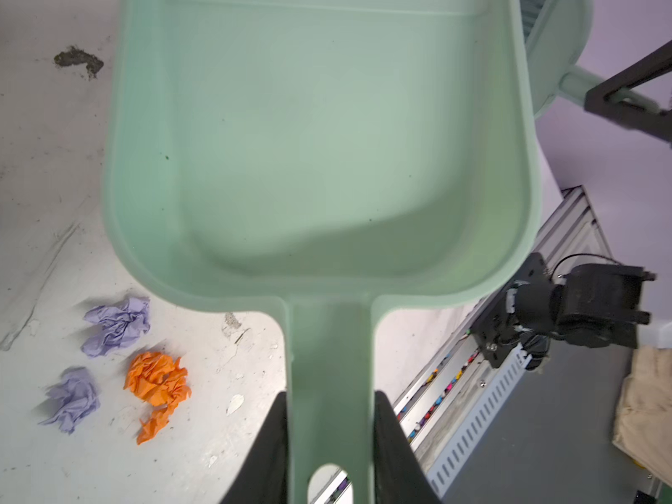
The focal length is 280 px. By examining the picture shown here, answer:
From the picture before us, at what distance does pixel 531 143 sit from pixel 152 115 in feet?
0.474

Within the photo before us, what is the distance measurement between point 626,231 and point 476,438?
0.505 meters

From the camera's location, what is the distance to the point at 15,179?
0.693 feet

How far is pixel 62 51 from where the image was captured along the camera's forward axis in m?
0.230

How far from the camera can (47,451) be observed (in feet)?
0.679

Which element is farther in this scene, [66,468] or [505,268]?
[66,468]

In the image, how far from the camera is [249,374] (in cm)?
27.2

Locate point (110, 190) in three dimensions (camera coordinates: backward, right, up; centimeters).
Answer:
(-8.5, -6.9, 1.7)

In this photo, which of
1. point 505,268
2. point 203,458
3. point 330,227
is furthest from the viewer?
point 203,458

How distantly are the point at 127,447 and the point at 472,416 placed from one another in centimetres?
39.6

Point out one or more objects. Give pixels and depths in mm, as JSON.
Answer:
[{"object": "orange wad", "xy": [159, 383], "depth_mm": 227}, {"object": "green dustpan", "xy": [320, 152], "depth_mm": 129}]

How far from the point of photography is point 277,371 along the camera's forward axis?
28.4 cm

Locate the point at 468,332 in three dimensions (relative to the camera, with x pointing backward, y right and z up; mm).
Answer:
(-404, 186, -106)

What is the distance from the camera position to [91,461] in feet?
0.712

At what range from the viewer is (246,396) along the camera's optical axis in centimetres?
26.9

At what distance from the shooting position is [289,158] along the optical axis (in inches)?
5.03

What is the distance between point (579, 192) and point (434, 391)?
1.648 ft

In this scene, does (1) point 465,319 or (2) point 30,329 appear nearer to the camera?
(2) point 30,329
